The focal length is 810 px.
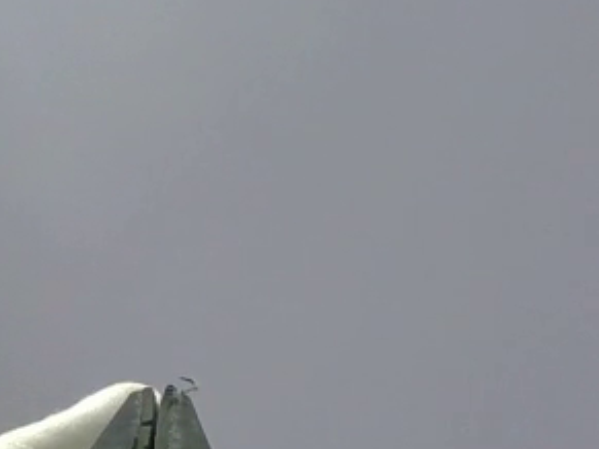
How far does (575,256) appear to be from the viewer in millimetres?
688

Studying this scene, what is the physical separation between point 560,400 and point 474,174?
200mm

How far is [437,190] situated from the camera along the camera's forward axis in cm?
72.9

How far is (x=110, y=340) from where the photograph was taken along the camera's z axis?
81.1cm

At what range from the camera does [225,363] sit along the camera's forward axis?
0.770 m

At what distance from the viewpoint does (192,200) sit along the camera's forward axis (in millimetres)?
799

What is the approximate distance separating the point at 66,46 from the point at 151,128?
14.3cm

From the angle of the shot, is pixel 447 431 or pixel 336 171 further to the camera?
pixel 336 171

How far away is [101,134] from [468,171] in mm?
370

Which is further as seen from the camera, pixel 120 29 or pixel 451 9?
pixel 120 29

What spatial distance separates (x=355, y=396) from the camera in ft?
2.393

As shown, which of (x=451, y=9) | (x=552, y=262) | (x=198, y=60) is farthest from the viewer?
(x=198, y=60)

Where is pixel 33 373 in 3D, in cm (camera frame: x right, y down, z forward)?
(-28.6, 16.0, 83.6)

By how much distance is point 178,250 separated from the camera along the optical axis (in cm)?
79.8

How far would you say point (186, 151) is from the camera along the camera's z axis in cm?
80.8

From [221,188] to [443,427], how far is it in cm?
30.2

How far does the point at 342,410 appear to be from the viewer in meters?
0.731

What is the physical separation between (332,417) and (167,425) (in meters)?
0.634

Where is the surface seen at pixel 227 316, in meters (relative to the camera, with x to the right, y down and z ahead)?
(-0.070, 0.088, 0.775)

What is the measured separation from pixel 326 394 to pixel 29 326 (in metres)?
0.336

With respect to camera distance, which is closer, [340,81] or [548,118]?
[548,118]

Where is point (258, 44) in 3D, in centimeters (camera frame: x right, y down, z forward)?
(-4.1, -17.1, 79.6)

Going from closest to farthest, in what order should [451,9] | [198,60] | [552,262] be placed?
1. [552,262]
2. [451,9]
3. [198,60]
